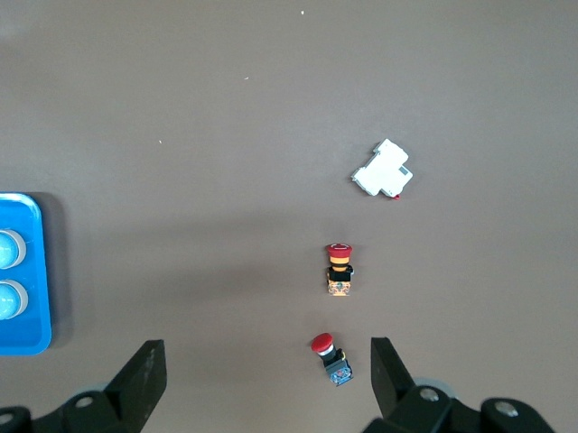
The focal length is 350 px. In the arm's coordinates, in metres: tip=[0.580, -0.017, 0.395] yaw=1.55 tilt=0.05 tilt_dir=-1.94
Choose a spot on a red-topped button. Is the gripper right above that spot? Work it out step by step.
Red-topped button: at (321, 343)
Going straight down, the gripper lands at: (292, 230)
Offset right in the image ≈ 0.044 m
Offset up in the image ≈ -0.181 m
Image right, in the arm's axes = (cos(yaw), sin(yaw)) = (cos(1.55), sin(1.55)) = (0.021, 1.000)
Image up, in the arm's axes = (-sin(yaw), cos(yaw)) = (-1.000, 0.021)
Move = offset right × image right + offset up × image up = 0.044 × (0.021, 1.000) + (-0.181) × (-1.000, 0.021) = (0.182, 0.040) m
Target = tip + move = (0.580, -0.017) + (0.182, 0.040) = (0.762, 0.023) m
Length of the move = √(0.182² + 0.040²) = 0.186 m
Lined up (within 0.02 m)? 0.186 ≥ 0.02, so no
